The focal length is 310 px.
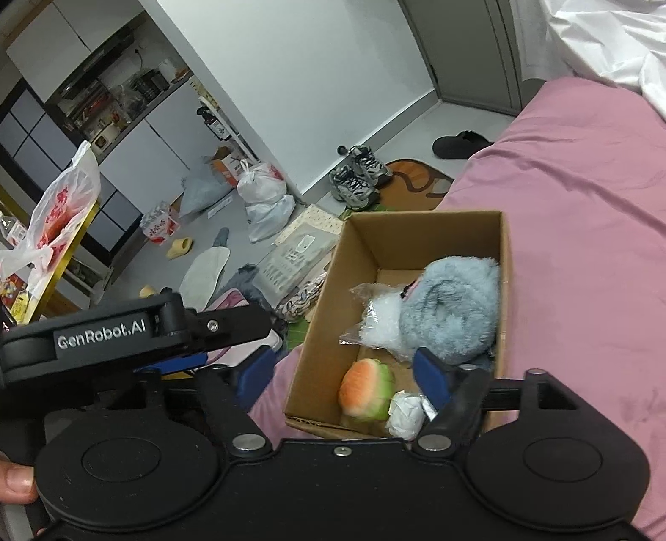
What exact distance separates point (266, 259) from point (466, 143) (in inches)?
32.96

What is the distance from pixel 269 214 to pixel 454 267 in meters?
1.079

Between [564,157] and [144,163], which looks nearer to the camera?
[564,157]

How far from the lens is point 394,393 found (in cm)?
25.2

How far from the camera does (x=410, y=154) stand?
1185 millimetres

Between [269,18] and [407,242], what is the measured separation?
3.406 feet

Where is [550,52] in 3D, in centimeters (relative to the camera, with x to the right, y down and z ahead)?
(48.4, -49.7, 45.3)

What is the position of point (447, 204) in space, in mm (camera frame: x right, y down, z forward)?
(141, -82, 366)

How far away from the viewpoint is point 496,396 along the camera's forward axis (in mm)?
81

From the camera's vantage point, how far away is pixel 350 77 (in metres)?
1.091

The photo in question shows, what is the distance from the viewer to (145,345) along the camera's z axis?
0.270 ft

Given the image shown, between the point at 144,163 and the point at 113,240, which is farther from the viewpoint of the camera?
the point at 113,240

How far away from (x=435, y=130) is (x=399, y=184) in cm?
36.0

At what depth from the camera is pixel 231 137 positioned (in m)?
1.234

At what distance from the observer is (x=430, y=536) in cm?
3.3

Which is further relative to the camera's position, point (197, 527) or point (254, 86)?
point (254, 86)

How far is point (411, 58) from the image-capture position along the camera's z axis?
3.842ft
